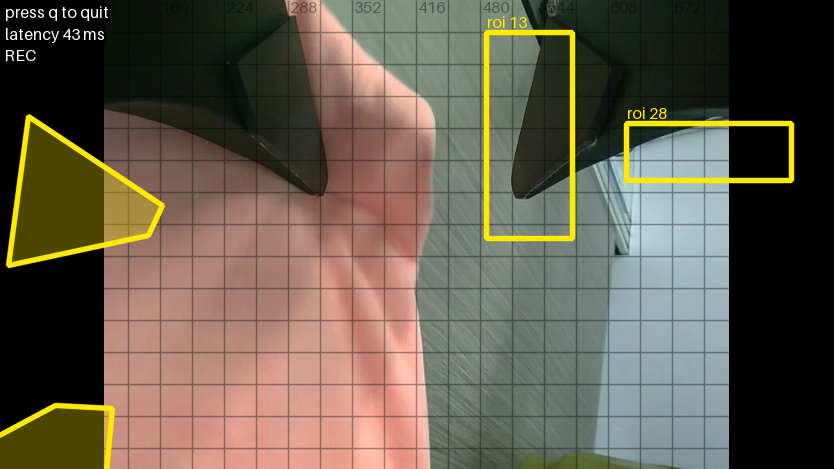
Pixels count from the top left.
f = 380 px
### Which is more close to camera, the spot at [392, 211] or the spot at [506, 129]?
spot at [392, 211]

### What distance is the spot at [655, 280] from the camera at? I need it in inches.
22.3

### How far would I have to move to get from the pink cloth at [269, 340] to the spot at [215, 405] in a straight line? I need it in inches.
1.0

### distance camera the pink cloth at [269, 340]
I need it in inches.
5.4

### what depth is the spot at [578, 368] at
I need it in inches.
15.6

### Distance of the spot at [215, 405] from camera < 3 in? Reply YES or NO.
NO

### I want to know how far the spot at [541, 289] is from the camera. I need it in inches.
13.5

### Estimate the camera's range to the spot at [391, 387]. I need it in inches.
6.7

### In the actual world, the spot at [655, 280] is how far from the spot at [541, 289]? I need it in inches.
13.1

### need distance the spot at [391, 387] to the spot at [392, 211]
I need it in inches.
3.1

